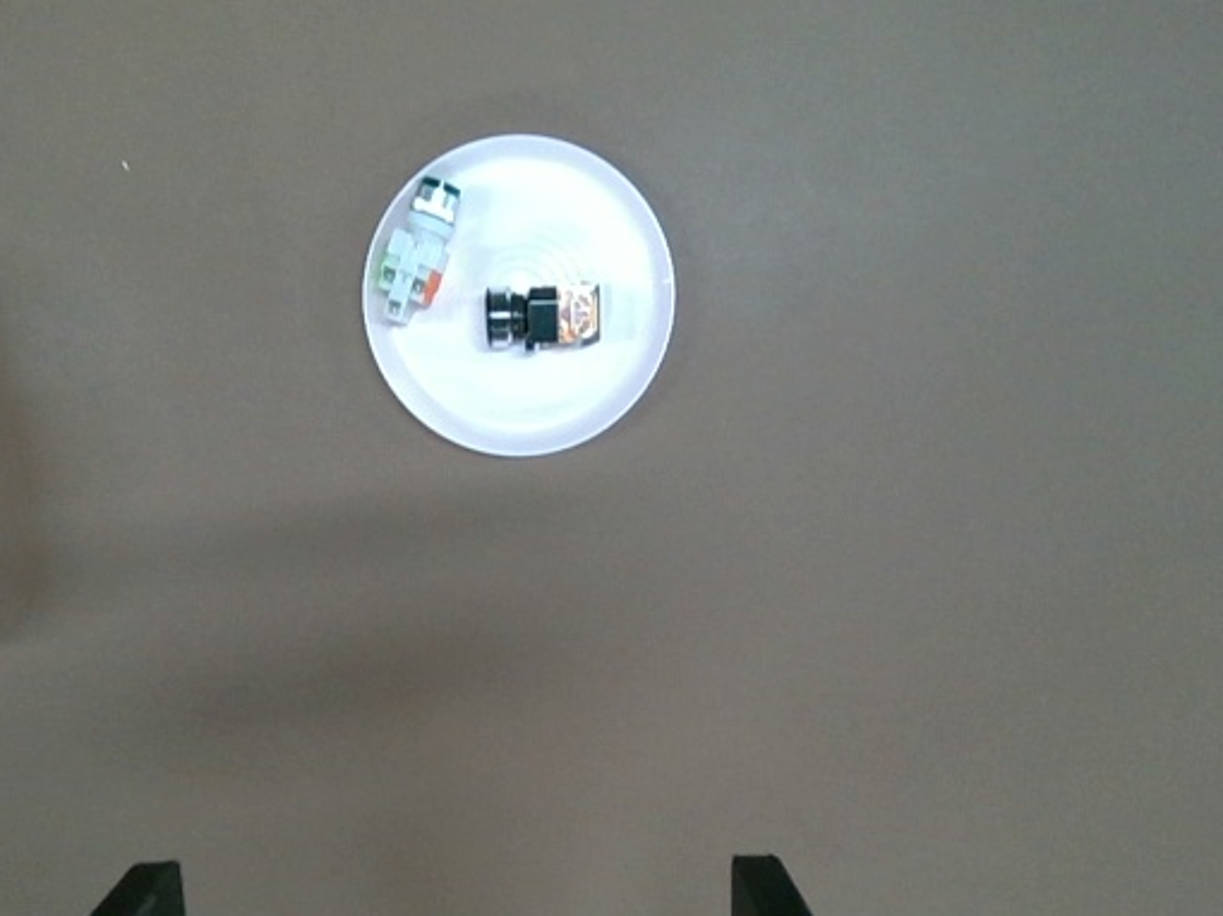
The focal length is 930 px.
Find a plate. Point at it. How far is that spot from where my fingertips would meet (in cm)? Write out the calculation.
Where the fingertips would meet: at (457, 876), depth ≈ 16.4 cm
Plate: at (547, 217), depth ≈ 55.3 cm
Ahead = object depth - fingertip depth = 55.3 - 16.4 = 38.9 cm
Right of the fingertips ≈ 2.8 cm
Down from the fingertips ≈ -25.2 cm
Straight-line distance = √(ahead² + right² + down²) = √(38.9² + 2.8² + (-25.2)²) = 46.4 cm
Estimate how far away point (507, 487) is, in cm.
58.7
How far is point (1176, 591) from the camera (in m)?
0.578
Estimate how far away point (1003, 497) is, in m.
0.571
